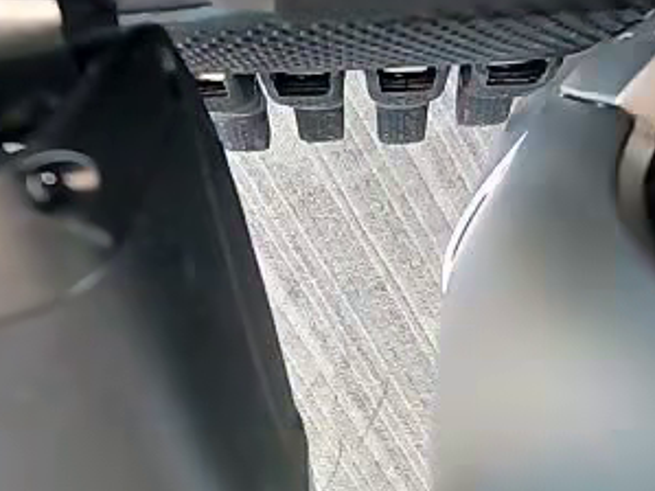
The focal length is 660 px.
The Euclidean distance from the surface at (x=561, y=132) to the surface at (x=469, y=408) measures 81 millimeters.
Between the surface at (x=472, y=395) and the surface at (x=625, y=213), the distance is 53 millimeters.
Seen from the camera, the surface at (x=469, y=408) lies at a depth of 65 millimeters.
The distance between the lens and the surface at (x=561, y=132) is 129 millimeters.
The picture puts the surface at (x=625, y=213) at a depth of 103 millimeters.
